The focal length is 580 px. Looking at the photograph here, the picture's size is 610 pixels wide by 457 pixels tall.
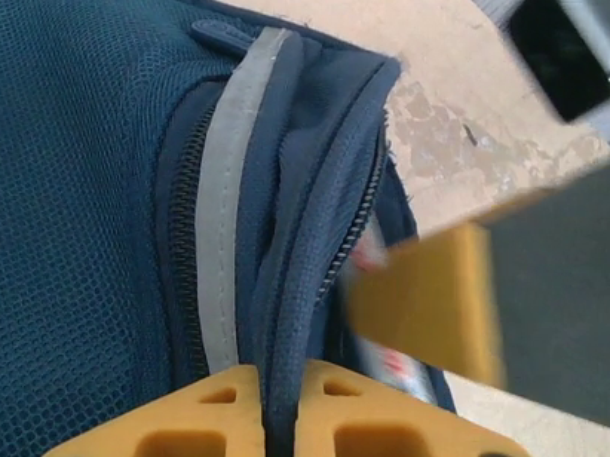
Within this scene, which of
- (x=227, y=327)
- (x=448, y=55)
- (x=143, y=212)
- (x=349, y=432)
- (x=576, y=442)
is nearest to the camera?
(x=349, y=432)

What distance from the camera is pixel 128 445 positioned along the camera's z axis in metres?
0.068

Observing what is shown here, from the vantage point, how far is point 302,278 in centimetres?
8.2

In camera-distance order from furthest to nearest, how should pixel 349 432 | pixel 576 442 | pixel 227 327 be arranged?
pixel 576 442, pixel 227 327, pixel 349 432

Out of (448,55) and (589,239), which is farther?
(448,55)

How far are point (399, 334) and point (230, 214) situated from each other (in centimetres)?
5.9

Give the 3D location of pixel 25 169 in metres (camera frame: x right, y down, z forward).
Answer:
(-0.083, -0.017, 0.166)

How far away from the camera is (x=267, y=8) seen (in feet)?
1.342

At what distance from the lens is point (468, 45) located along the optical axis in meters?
0.522

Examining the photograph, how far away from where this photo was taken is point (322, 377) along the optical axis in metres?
0.086

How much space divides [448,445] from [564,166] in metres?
0.498

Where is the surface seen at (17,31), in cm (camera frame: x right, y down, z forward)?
(-9.5, -6.5, 18.1)

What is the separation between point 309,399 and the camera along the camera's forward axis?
0.079 m

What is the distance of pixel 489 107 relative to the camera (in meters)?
0.495

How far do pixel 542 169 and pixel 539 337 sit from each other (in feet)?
1.309

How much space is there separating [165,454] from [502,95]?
502mm

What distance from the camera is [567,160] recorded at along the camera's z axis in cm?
52.0

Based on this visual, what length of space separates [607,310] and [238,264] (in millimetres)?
81

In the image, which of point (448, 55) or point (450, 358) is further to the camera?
point (448, 55)

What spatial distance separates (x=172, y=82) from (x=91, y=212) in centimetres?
4.3

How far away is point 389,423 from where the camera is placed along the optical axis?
74 millimetres

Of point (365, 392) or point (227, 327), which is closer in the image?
point (365, 392)

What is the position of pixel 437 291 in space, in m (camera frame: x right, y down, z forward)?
(0.031, 0.015, 0.140)
